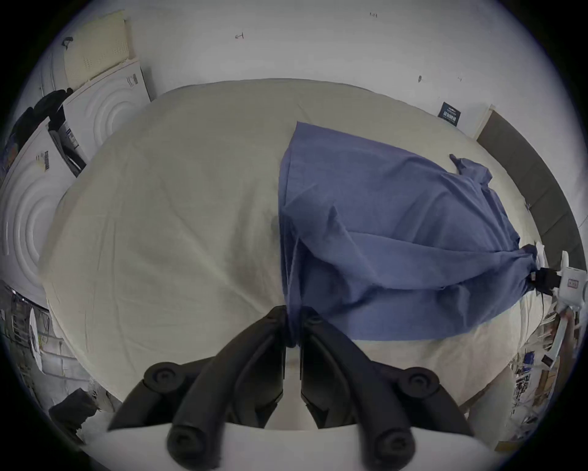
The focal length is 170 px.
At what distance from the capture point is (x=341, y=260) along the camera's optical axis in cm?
17.2

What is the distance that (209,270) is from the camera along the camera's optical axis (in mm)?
164

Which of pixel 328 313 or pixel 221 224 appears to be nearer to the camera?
pixel 328 313

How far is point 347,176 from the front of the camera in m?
0.230

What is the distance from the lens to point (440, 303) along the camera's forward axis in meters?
0.156

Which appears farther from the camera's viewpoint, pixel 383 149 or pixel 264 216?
pixel 383 149

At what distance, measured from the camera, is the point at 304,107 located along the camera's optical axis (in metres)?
0.365

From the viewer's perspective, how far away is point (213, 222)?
190 millimetres

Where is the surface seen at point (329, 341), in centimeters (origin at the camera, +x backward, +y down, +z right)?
(-6.9, 4.8, 1.6)

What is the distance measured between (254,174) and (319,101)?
37.2cm

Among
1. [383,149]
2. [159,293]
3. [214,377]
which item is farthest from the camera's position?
[383,149]

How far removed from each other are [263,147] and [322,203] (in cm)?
14.7

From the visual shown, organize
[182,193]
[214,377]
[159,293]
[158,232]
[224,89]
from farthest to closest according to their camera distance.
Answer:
[224,89], [182,193], [158,232], [159,293], [214,377]

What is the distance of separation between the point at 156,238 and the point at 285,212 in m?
0.169

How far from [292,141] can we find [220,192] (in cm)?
15.0

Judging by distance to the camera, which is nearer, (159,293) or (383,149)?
(159,293)

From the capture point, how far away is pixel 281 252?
0.178 m

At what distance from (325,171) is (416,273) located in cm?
18.0

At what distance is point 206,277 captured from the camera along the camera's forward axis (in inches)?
6.30

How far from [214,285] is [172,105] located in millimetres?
724

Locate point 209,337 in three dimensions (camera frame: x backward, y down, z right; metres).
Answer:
(-0.133, 0.095, -0.079)

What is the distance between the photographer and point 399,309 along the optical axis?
0.520ft

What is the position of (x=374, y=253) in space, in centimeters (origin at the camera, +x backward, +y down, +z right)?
(-18.0, 1.9, 9.0)
